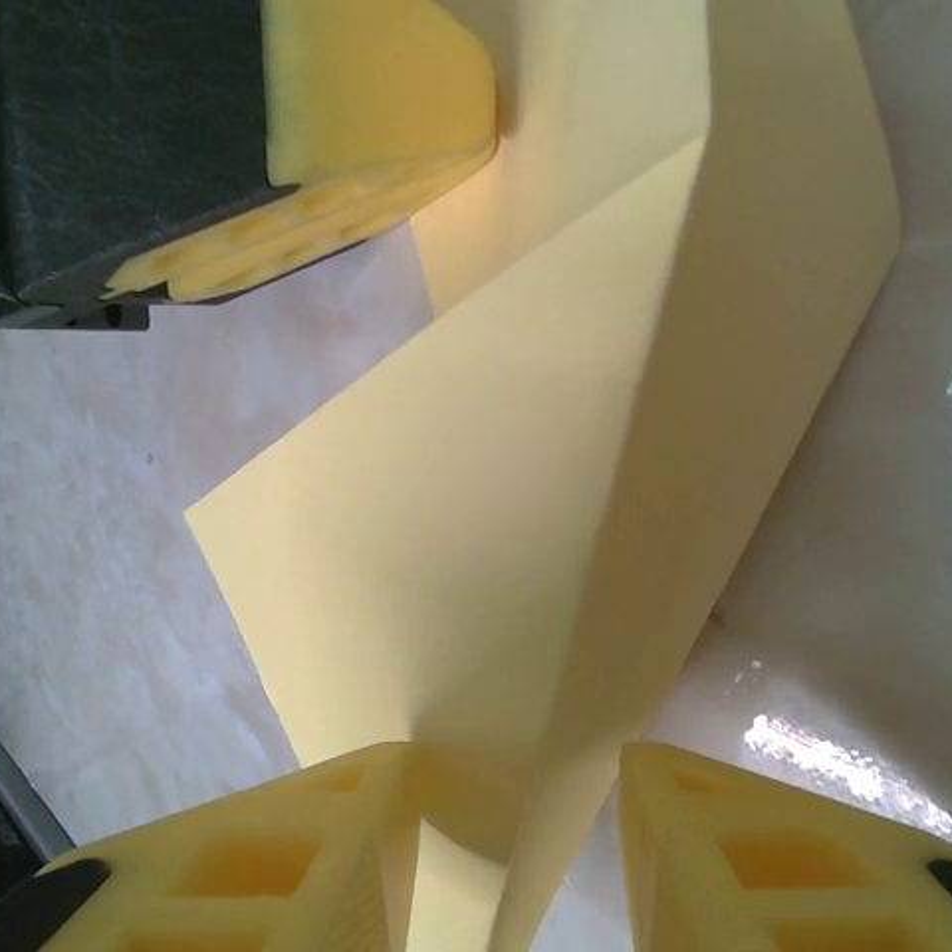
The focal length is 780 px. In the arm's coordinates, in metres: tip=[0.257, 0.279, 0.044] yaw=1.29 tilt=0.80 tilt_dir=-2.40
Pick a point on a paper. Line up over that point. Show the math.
Paper: at (473, 564)
Going straight down, the gripper lands at: (521, 779)
Offset right in the image ≈ -0.001 m
Offset up in the image ≈ 0.027 m
Image right, in the arm's axes = (cos(yaw), sin(yaw)) = (cos(1.29), sin(1.29)) = (0.277, 0.961)
Image up, in the arm's axes = (-sin(yaw), cos(yaw)) = (-0.961, 0.277)
Move = offset right × image right + offset up × image up = -0.001 × (0.277, 0.961) + 0.027 × (-0.961, 0.277) = (-0.026, 0.007) m
New position = tip + move = (0.257, 0.279) + (-0.026, 0.007) = (0.231, 0.286) m
Distance to move = √((-0.026)² + 0.007²) = 0.027 m
Lined up before the move (within 0.02 m)? 0.027 ≥ 0.02, so no
